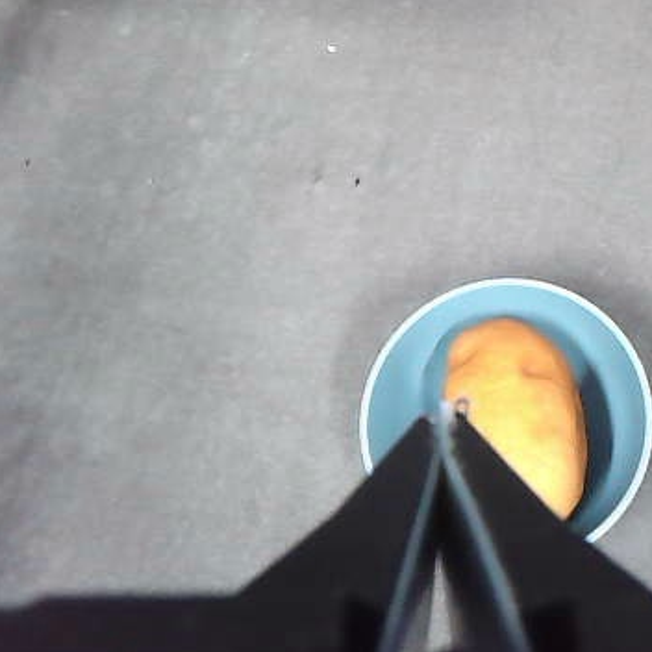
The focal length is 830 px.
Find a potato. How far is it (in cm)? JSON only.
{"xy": [517, 412], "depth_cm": 33.3}
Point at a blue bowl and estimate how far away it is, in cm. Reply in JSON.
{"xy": [619, 389], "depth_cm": 35.1}
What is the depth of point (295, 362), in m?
0.429
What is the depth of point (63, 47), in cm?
54.7
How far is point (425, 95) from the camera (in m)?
0.475
